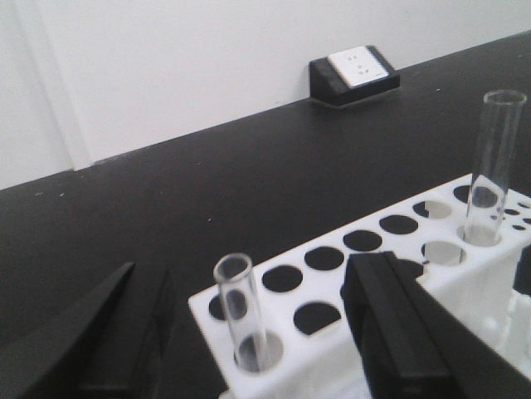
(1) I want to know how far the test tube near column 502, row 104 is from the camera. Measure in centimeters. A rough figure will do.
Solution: approx. 19 centimeters
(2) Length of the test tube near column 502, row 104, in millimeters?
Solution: approx. 90 millimeters
